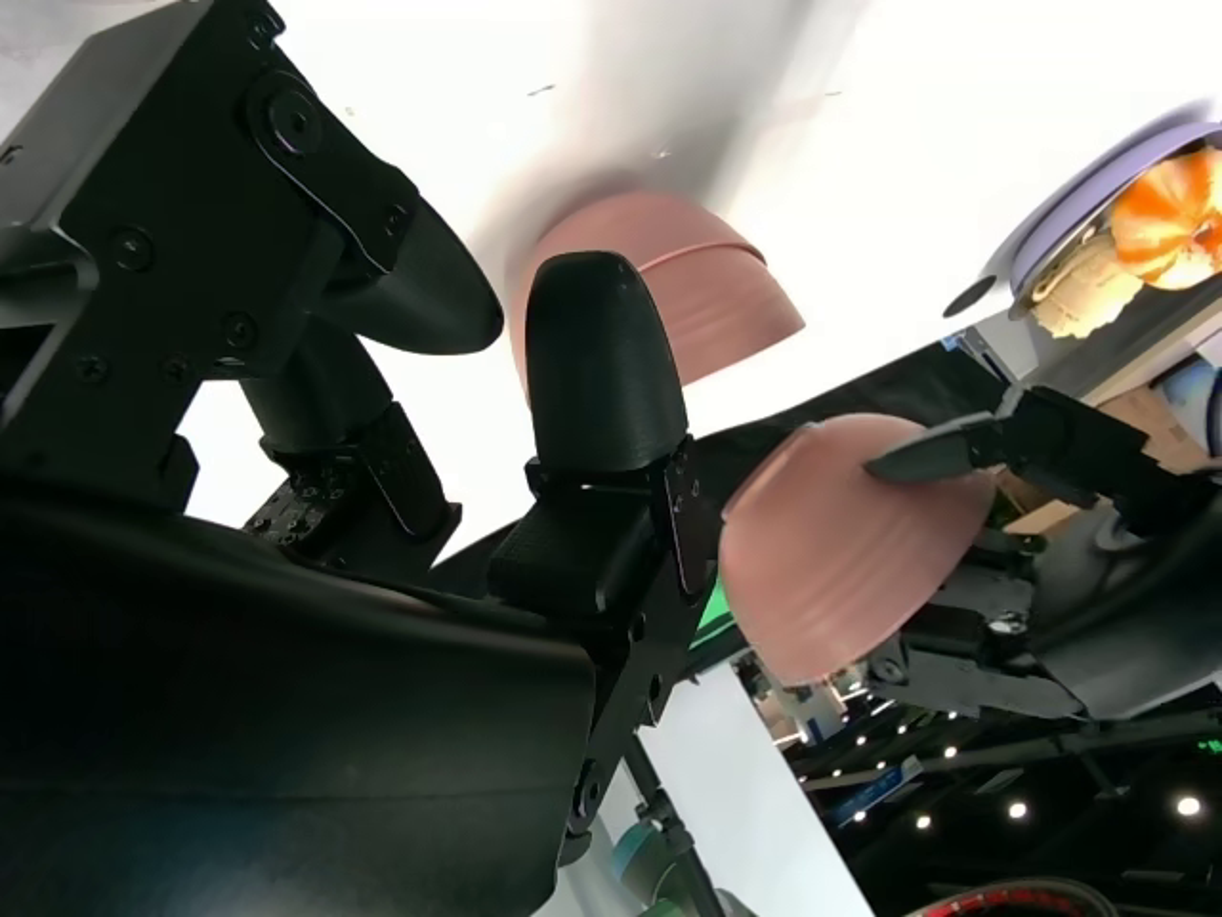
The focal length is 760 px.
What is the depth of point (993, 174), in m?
0.506
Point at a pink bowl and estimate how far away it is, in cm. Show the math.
Location: (833, 553)
Opposite edges: (766, 459), (917, 611)
Apparent span = sqrt((917 - 766)^2 + (611 - 459)^2) = 214 px
Real span: about 8.3 cm
Distance = focal length * real span / apparent span = 760 * 8.3 / 214 = 29.5 cm
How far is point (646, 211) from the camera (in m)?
0.297
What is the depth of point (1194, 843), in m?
3.694
